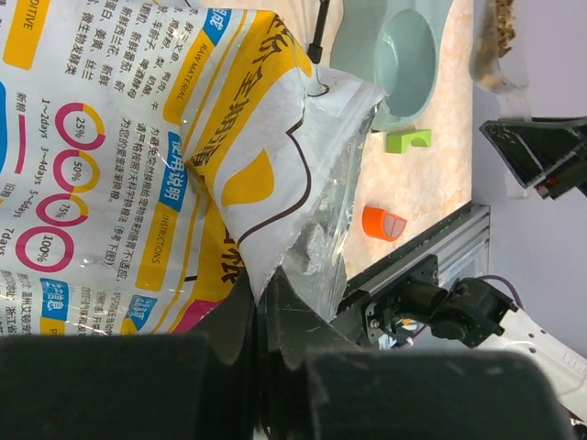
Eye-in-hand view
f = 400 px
Prompt: Of the point at (x=392, y=350) and the point at (x=428, y=198), which lies nearer to the camera?
Response: The point at (x=392, y=350) is in front.

Prompt: Nearer to camera: the point at (x=112, y=78), or the point at (x=271, y=167)?
Response: The point at (x=271, y=167) is closer to the camera.

Prompt: please estimate depth for the point at (x=524, y=65)
Response: About 39.9 cm.

Prompt: Distance of the point at (x=107, y=185) from camera < 34 cm?
Response: Yes.

